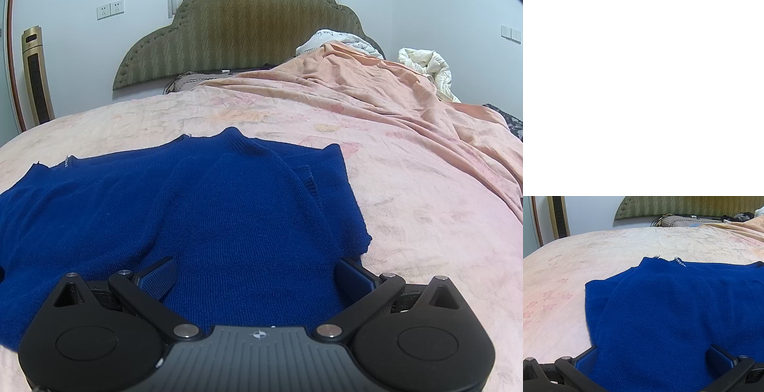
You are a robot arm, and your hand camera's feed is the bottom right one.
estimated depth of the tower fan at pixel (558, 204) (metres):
0.976
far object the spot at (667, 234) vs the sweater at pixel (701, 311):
spot at (667, 234)
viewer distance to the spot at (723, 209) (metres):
1.336
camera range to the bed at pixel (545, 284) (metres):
0.284
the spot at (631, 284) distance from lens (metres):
0.205
